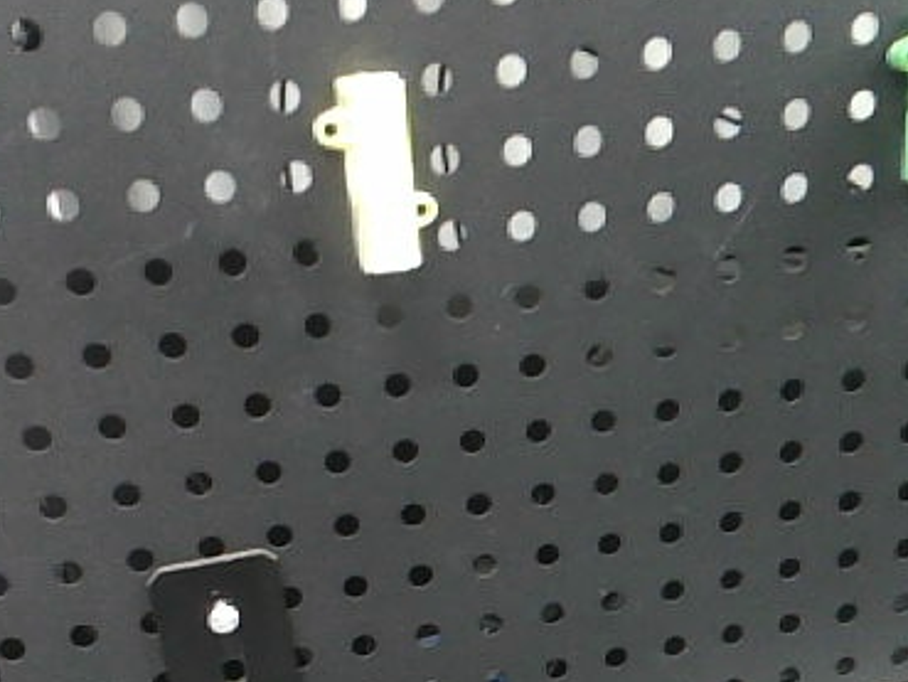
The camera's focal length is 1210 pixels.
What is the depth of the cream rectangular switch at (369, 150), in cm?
23.2
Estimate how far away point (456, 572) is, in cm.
28.8
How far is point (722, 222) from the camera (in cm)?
27.2
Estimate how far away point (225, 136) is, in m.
0.245
